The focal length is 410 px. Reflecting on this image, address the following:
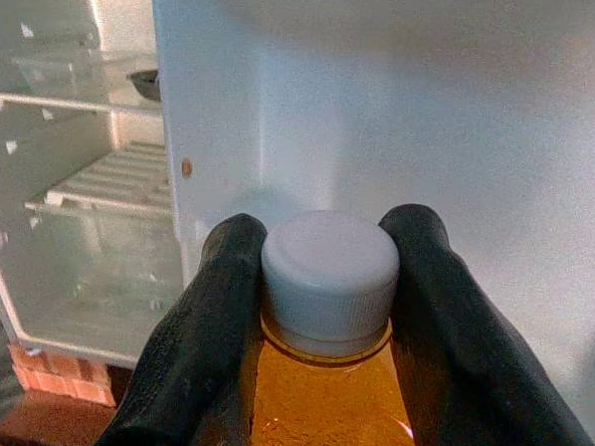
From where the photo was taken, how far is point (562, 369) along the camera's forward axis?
22.3 cm

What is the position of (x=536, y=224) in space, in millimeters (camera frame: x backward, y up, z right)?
(-211, -1, 125)

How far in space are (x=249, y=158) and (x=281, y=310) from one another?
276 mm

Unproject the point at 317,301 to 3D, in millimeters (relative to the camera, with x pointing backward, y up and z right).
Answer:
(-72, -14, 3)

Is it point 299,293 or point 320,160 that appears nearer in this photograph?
point 299,293

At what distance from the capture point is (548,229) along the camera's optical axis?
0.208 metres

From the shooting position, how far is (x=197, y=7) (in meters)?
0.261

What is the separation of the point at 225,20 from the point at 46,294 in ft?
2.189

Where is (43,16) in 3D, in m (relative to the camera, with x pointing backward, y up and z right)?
(-0.622, 0.323, -0.397)

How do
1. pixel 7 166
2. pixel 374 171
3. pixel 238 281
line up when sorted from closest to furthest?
pixel 238 281 → pixel 374 171 → pixel 7 166

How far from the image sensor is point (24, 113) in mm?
616

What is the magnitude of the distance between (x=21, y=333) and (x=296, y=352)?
80.0 cm

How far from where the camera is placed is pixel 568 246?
0.670 ft

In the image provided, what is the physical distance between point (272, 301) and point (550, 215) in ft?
0.611

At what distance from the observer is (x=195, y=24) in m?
0.266

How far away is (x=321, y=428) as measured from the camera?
89 millimetres

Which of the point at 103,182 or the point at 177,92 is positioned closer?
the point at 177,92

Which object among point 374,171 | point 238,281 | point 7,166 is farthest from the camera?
point 7,166

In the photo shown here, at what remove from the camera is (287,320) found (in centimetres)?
7.6

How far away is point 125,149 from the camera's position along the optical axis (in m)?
0.808

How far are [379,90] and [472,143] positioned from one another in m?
0.062

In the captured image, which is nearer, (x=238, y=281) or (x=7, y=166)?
(x=238, y=281)

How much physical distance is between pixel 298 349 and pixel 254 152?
27.6cm
